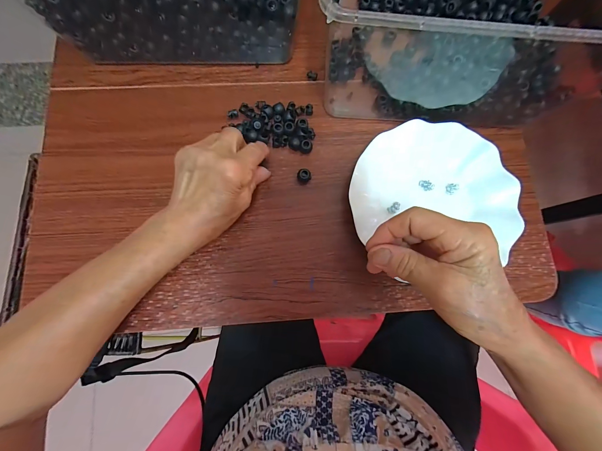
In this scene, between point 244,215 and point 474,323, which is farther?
point 244,215

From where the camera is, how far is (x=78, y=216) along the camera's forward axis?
283 millimetres

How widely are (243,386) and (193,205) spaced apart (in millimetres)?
298

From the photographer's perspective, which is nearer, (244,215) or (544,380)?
(544,380)

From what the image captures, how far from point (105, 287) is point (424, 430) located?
1.128ft

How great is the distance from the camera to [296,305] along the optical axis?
0.902ft

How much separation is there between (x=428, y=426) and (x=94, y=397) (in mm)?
887

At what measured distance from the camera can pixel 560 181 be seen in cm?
89.9

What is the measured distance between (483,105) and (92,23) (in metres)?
0.428

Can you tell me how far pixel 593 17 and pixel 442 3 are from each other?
1.033 ft

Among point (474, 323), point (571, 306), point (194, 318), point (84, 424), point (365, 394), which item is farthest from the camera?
point (84, 424)

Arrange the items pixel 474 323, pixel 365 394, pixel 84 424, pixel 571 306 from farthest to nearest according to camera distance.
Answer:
1. pixel 84 424
2. pixel 571 306
3. pixel 365 394
4. pixel 474 323

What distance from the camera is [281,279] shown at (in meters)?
0.279

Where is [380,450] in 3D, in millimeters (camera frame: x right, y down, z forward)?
(70, 200, 226)

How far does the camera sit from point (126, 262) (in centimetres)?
21.0

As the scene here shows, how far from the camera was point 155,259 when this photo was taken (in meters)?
0.209

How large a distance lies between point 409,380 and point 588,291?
0.299m

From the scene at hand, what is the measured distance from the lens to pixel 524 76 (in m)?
0.295

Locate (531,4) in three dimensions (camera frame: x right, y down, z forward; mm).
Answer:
(287, -276, 318)

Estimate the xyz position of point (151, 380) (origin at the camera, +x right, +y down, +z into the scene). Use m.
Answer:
(-0.493, 0.512, 0.842)

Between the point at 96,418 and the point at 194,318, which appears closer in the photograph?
the point at 194,318

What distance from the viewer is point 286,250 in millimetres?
286

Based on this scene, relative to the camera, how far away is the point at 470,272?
16.4cm
